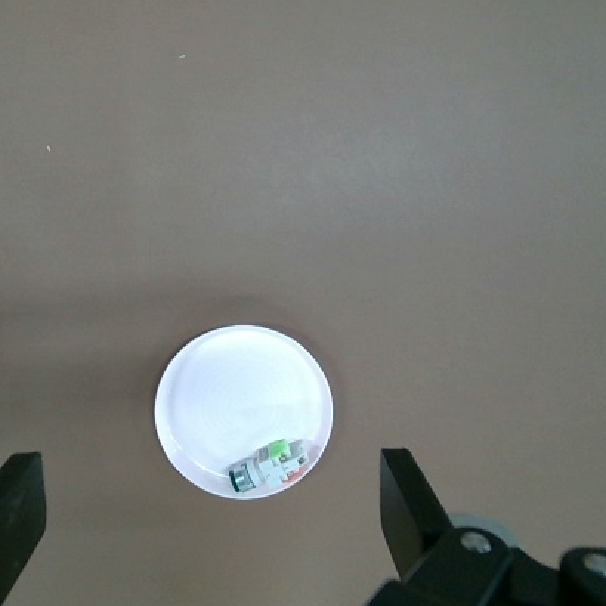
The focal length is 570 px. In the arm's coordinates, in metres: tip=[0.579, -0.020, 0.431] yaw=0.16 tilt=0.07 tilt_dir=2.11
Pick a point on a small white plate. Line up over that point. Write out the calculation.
Small white plate: at (244, 387)
Where the gripper would land: (247, 290)
Error right in the picture ≈ -0.004 m
Error up in the picture ≈ -0.104 m
Picture right, in the arm's axes = (cos(yaw), sin(yaw)) = (cos(0.16), sin(0.16)) = (0.987, 0.159)
Picture up, in the arm's axes = (-sin(yaw), cos(yaw)) = (-0.159, 0.987)
Move = error right × picture right + error up × picture up = -0.004 × (0.987, 0.159) + (-0.104) × (-0.159, 0.987) = (0.013, -0.103) m
New position = tip + move = (0.579, -0.020) + (0.013, -0.103) = (0.592, -0.123) m
Length of the move = √(0.013² + (-0.103)²) = 0.104 m
Lined up to begin with (within 0.02 m)? 0.104 ≥ 0.02, so no
